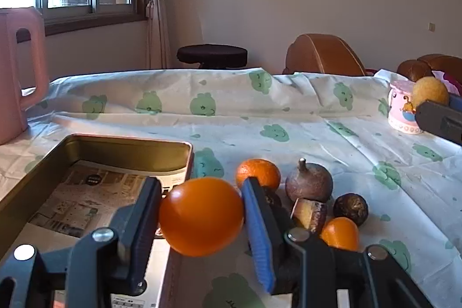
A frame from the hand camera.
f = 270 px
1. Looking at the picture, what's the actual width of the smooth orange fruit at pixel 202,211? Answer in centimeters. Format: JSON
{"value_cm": 3.6}
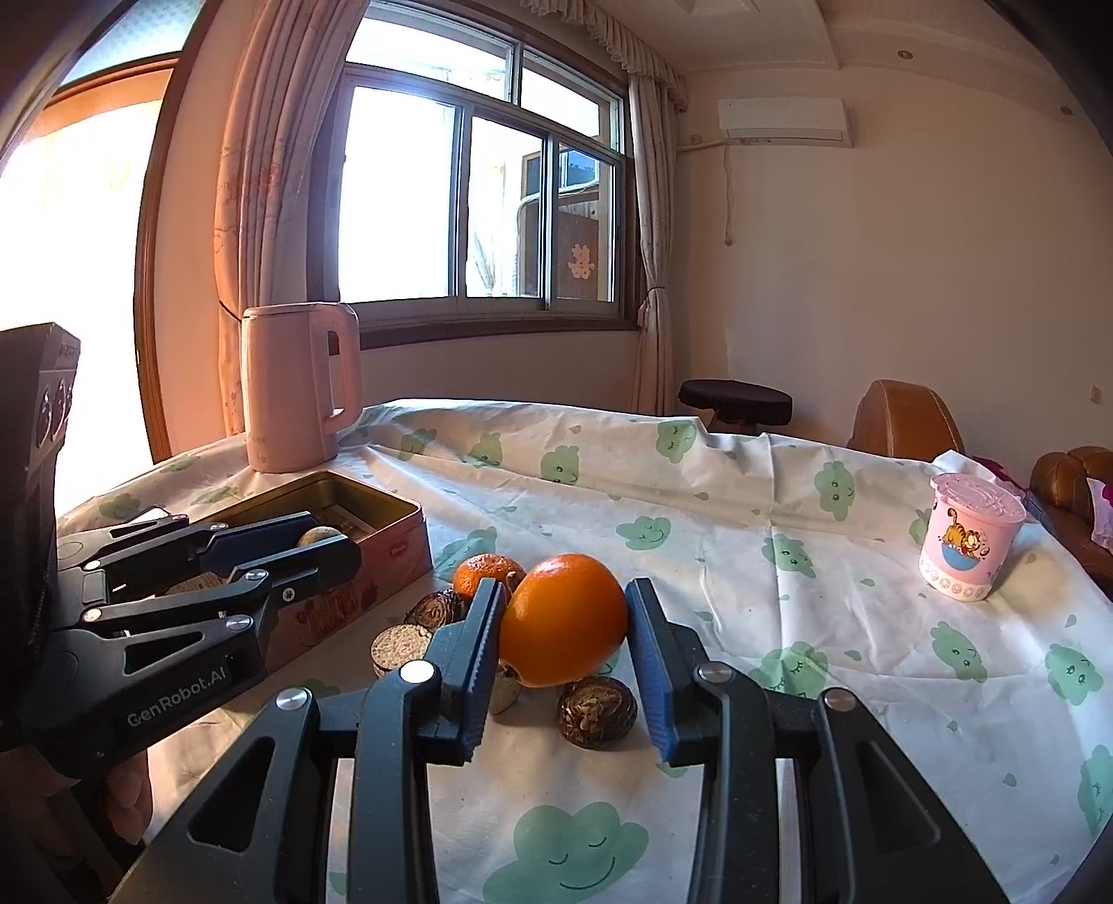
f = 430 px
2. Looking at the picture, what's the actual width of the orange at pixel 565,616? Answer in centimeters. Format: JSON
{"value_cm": 3.6}
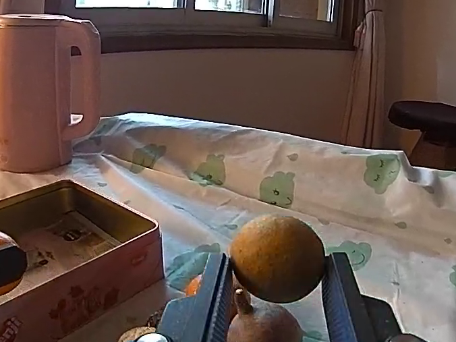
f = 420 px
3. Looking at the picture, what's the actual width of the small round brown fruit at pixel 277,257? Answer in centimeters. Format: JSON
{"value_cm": 2.6}
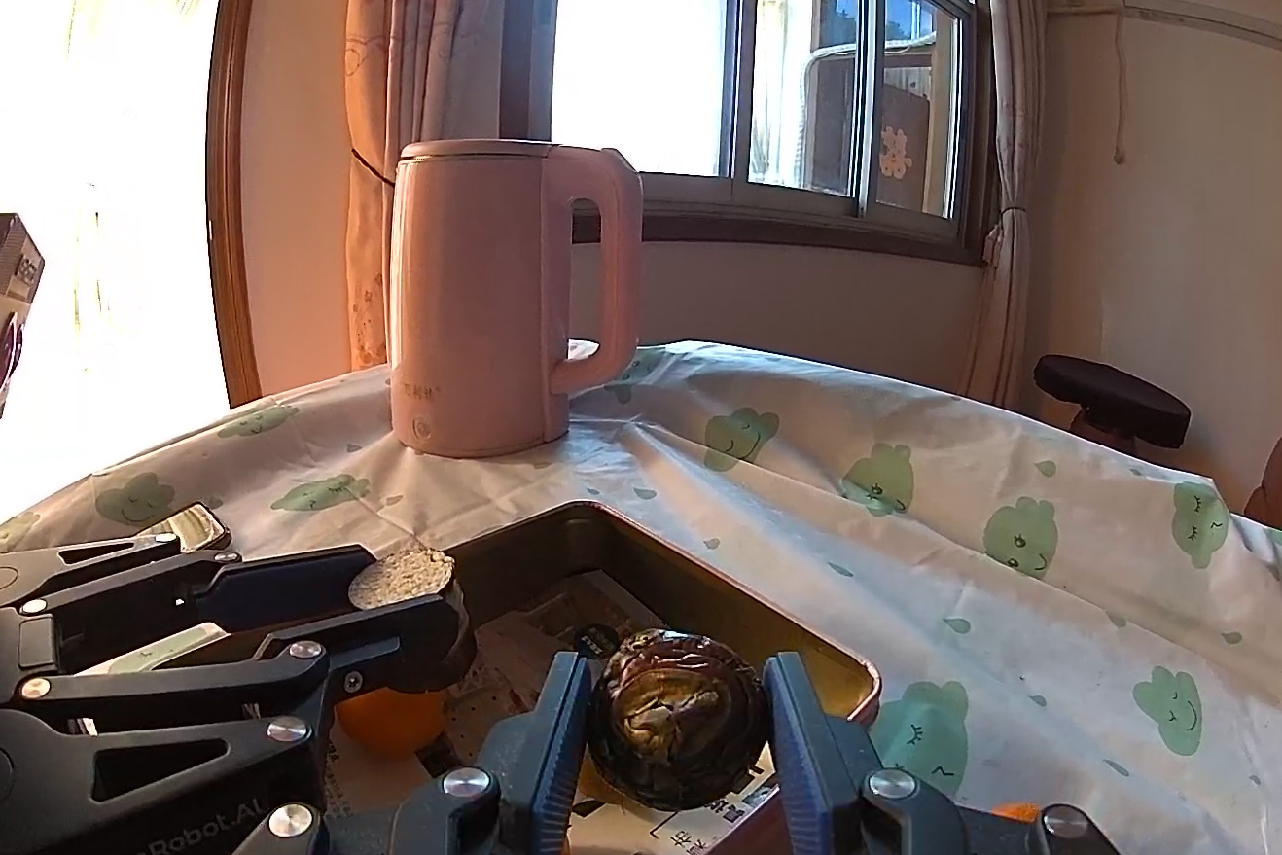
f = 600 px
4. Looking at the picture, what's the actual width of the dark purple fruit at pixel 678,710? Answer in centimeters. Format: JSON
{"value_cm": 3.4}
